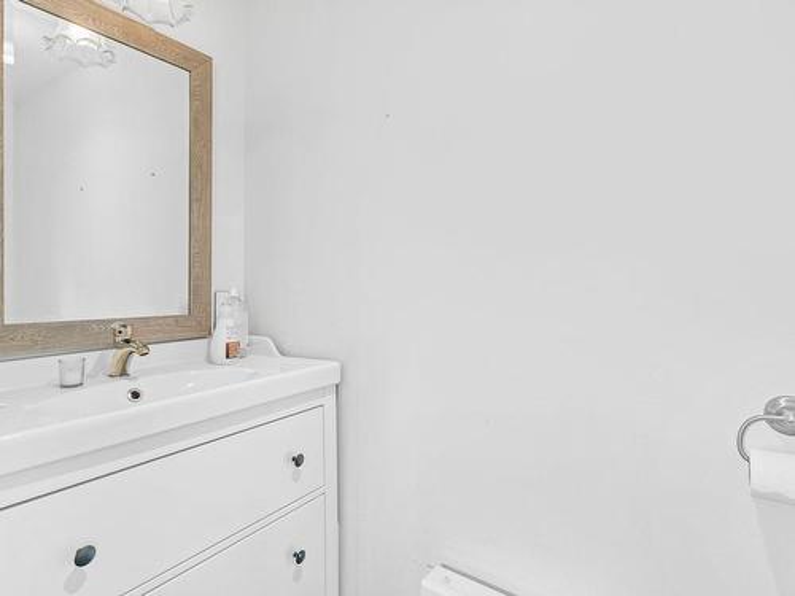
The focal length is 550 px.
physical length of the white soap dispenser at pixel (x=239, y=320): 0.20 metres
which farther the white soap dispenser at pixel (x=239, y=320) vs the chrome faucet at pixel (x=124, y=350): the white soap dispenser
